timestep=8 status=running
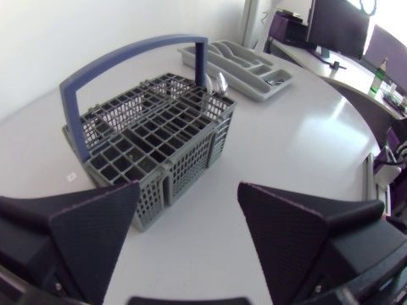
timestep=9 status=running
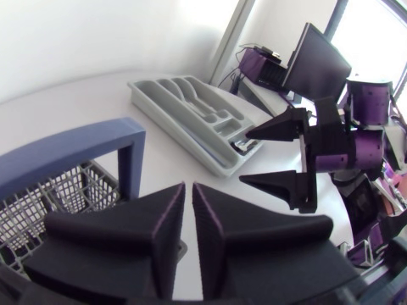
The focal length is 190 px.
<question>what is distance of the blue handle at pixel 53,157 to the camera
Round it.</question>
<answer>Approx. 6 centimetres.</answer>
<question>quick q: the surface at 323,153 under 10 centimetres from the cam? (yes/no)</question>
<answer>No.</answer>
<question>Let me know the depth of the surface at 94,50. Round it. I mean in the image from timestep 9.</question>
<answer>Approx. 48 centimetres.</answer>
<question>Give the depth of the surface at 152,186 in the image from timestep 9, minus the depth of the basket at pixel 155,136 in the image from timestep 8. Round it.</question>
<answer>12 centimetres.</answer>
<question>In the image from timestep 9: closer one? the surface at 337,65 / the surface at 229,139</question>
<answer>The surface at 229,139.</answer>
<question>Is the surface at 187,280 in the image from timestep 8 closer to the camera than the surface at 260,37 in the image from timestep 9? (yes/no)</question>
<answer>Yes.</answer>
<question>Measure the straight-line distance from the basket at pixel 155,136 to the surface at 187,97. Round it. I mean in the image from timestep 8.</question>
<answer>Approx. 10 centimetres.</answer>
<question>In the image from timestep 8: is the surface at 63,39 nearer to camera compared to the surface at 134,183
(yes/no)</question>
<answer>No.</answer>
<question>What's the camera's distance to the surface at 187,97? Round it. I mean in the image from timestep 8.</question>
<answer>Approx. 28 centimetres.</answer>
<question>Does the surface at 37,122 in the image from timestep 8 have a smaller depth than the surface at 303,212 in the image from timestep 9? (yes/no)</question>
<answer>No.</answer>
